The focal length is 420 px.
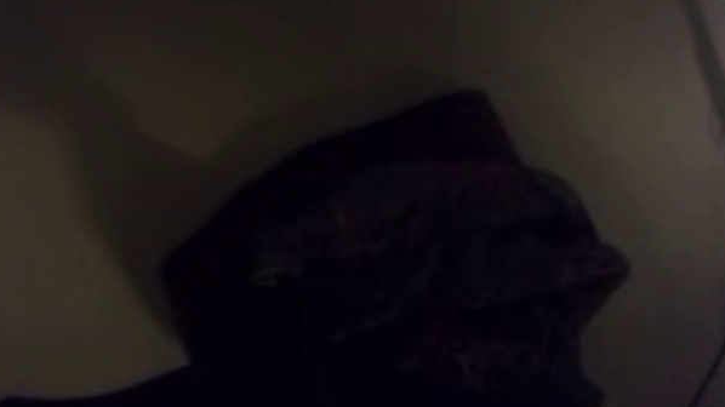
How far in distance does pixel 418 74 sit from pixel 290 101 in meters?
0.08

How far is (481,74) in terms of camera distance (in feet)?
0.81

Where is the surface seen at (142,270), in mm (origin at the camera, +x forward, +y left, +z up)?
(185, 108, -33)

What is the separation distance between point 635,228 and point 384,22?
23.6 centimetres

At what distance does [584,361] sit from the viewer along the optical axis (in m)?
0.25

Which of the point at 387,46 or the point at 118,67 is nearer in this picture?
the point at 118,67

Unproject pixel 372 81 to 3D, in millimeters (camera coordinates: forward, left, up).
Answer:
(225, -7, 67)

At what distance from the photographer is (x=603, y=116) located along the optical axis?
27.3cm

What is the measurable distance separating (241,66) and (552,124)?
0.20 meters

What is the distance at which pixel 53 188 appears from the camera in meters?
0.17

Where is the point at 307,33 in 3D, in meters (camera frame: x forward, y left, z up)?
(0.219, 0.028, 0.095)

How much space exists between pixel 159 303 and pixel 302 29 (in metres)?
0.17

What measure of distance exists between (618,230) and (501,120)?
0.13 metres

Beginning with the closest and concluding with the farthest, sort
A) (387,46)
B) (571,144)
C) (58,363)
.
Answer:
(58,363), (387,46), (571,144)

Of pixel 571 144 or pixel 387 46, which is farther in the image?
pixel 571 144

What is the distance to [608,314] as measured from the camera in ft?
0.85

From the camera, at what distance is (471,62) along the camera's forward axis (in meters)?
0.24

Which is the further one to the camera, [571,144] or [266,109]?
[571,144]

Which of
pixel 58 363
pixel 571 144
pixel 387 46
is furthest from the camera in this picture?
pixel 571 144

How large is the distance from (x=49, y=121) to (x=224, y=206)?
112 mm

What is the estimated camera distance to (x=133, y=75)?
191 millimetres

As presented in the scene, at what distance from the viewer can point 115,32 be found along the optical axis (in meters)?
0.19

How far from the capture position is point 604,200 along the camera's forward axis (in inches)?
10.45
